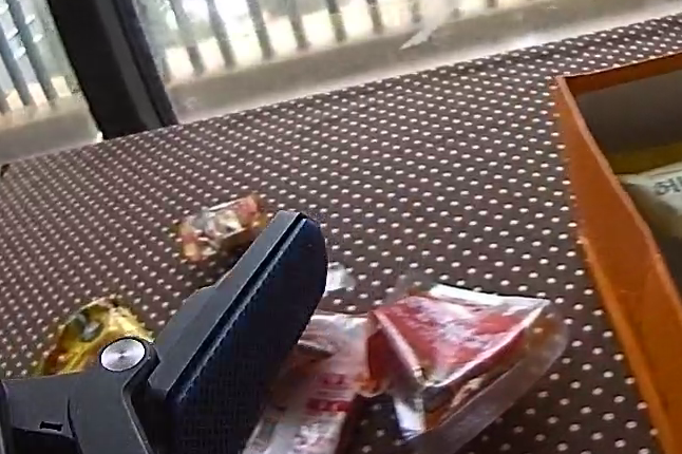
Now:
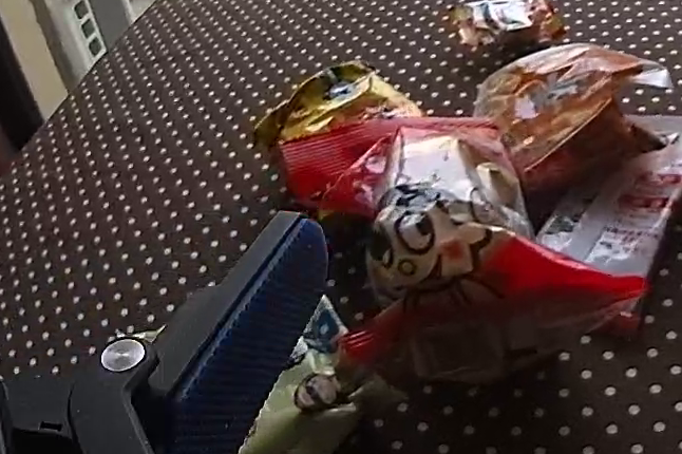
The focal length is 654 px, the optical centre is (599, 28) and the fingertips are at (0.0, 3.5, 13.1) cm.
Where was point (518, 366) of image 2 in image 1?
out of view
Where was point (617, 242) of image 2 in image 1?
[304, 448]
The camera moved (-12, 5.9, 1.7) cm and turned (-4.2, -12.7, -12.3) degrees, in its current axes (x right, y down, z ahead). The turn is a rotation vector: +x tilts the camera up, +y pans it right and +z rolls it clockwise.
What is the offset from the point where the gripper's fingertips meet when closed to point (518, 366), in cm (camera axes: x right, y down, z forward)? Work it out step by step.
Same point in image 1: out of view, so can't triangulate
Estimated depth ~ 19.7 cm
Right of the camera ~ -2.7 cm
Down from the camera ~ 11.4 cm
From the fingertips = (right, down, depth) - fingertips = (-2.7, 11.4, 19.7) - (0.0, 3.5, 13.1) = (-2.7, 7.9, 6.6) cm
Would the fingertips close on that exact spot? no
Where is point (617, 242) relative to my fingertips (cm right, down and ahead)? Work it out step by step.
Same point in image 1: (304, 448)
Lens distortion: too large to triangulate
Estimated depth ~ 24.6 cm
Right of the camera ~ 0.7 cm
Down from the camera ~ 8.4 cm
From the fingertips = (right, down, depth) - fingertips = (0.7, 8.4, 24.6) - (0.0, 3.5, 13.1) = (0.7, 4.9, 11.5) cm
Would the fingertips close on that exact spot? no
